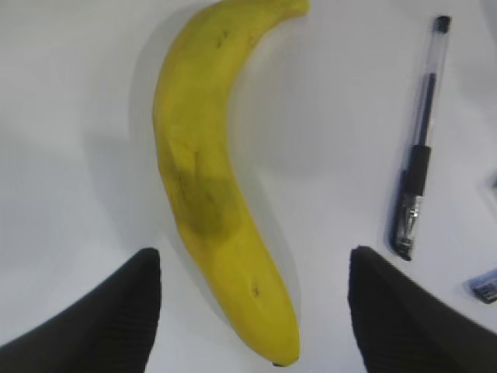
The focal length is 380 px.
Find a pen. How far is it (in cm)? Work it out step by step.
Pixel: (411, 192)
Endpoints: (399, 255), (444, 16)
Apparent size = sqrt((444 - 399)^2 + (255 - 16)^2) = 243 px
Actual size ≈ 14.8 cm
Depth = focal length * actual size / apparent size = 380 * 14.8 / 243 = 23.1 cm
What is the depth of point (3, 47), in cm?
19.7
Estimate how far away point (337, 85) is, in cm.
22.6
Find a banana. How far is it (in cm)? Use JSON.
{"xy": [207, 54], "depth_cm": 17.9}
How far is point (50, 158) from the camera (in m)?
0.198
